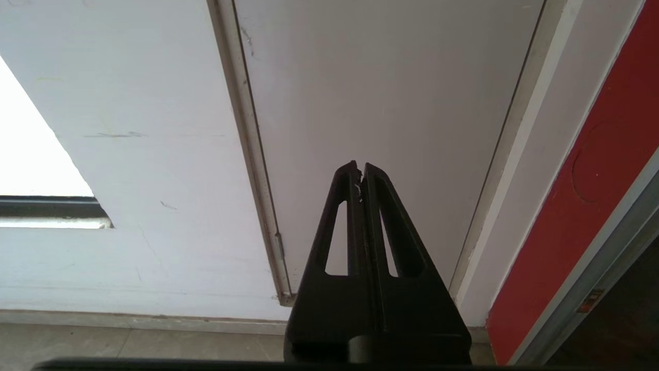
1. How much distance separates the camera from the surface at 295,225? Reply in plain English.
Roughly 34.7 inches from the viewpoint.
2. In this photo, does the surface at 165,188 lie less than 50 inches from the point the shot was taken from?
yes
3. I'm wondering how far the surface at 567,156 is from the surface at 165,188. Reply in plain English.
About 33.6 inches.
4. Depth reading at the surface at 202,216? Reply in plain English.
Looks like 32.8 inches.
5. Estimate depth: the surface at 567,156. Reply in plain English.
The camera is 25.7 inches from the surface at 567,156.
6. What's the z-distance of the surface at 33,143 from the camera? Reply in plain English.
About 31.7 inches.
7. Please determine how far apart the surface at 151,275 and the surface at 202,216 are. Reply in plain English.
About 13.4 inches, straight-line.
